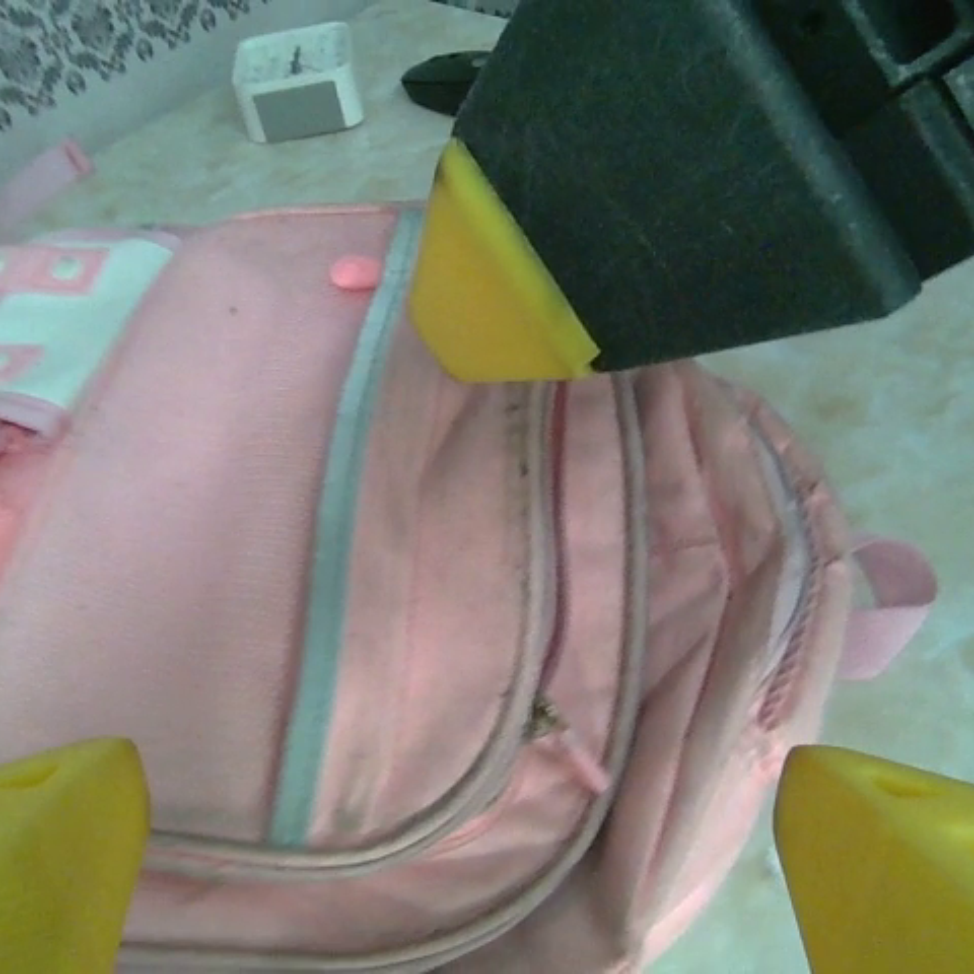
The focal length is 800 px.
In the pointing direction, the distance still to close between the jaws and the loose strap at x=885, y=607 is 17.2 centimeters.
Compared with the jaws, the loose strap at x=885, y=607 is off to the right.
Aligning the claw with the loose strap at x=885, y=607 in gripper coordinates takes 15.5 centimeters to the right and 9.1 centimeters down.
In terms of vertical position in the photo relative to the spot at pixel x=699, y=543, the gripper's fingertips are further down.
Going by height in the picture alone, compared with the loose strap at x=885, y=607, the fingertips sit lower.
